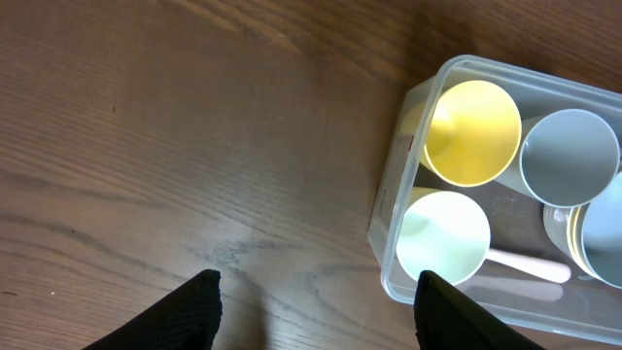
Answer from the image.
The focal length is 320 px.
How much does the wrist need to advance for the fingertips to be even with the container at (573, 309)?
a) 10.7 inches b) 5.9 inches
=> b) 5.9 inches
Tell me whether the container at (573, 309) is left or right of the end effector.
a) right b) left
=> a) right
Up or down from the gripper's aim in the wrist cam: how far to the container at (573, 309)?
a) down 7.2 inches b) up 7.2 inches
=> a) down 7.2 inches
